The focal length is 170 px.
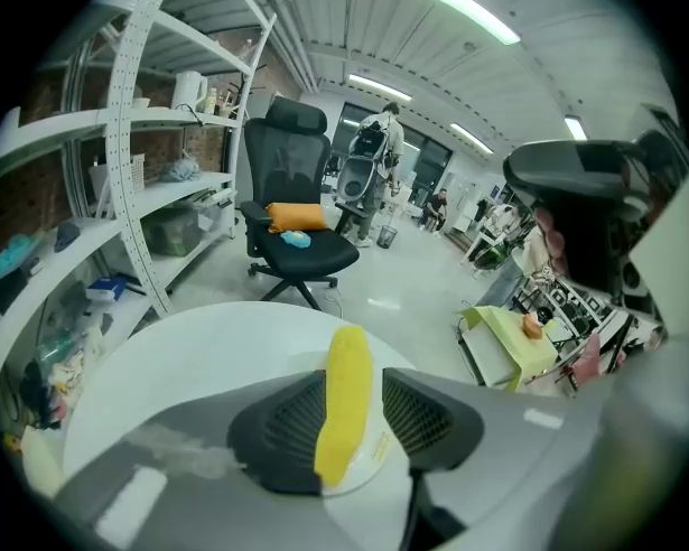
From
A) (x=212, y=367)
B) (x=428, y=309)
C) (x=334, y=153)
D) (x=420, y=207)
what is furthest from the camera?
(x=420, y=207)

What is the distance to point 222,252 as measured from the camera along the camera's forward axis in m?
1.244

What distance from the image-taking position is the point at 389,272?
1.760 metres

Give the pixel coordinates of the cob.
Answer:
(346,397)

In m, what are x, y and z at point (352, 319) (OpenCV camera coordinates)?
(0.052, 0.296, 1.106)

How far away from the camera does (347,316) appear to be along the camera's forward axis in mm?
1119

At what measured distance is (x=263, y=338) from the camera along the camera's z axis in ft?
0.664

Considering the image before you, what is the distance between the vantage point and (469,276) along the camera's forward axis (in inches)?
101.98

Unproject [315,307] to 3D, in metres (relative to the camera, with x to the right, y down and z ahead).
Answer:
(-0.168, 0.184, 0.958)

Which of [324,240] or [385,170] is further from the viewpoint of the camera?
[385,170]

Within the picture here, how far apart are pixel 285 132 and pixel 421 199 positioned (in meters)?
4.998

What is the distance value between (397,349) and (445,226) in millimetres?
4924

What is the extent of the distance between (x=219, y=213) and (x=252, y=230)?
0.735 metres

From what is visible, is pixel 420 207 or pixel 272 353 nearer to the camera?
pixel 272 353

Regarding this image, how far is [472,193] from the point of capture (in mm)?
4017

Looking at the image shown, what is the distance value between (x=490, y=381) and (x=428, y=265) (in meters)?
1.706

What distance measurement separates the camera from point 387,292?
4.814ft

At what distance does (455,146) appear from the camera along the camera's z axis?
11.838 feet

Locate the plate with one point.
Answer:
(373, 466)
